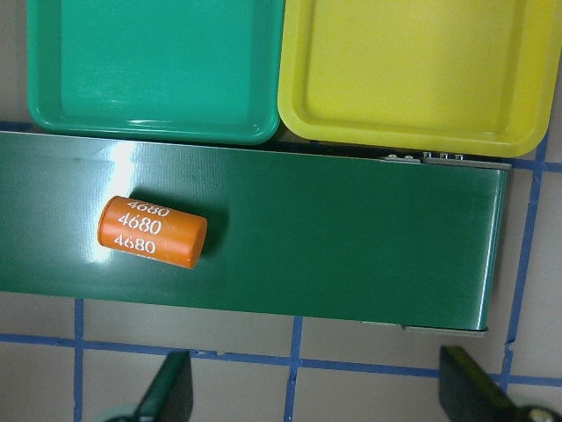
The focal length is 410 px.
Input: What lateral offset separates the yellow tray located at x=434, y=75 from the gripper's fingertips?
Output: Right: 14.2cm.
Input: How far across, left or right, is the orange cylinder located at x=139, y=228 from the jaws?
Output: Left: 13.5cm.
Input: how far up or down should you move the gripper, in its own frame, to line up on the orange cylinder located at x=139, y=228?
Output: Up: 2.2cm.
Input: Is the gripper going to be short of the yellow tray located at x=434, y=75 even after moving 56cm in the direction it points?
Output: Nope.
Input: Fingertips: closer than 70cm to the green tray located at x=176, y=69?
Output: Yep.
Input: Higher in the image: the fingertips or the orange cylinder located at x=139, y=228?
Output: The orange cylinder located at x=139, y=228.
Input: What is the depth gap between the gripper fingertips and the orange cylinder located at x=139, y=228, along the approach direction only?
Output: 19.2cm.
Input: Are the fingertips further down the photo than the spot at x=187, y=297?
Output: Yep.
